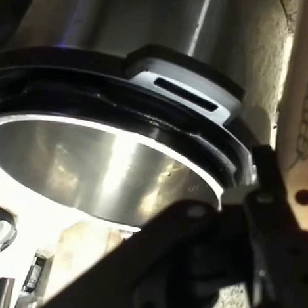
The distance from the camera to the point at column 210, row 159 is 12.7 inches.
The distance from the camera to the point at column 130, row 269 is 4.0 inches.
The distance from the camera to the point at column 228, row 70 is 13.0 inches.
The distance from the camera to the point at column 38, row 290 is 62.5 inches.
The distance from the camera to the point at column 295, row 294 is 3.3 inches.
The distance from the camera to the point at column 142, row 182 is 17.7 inches.
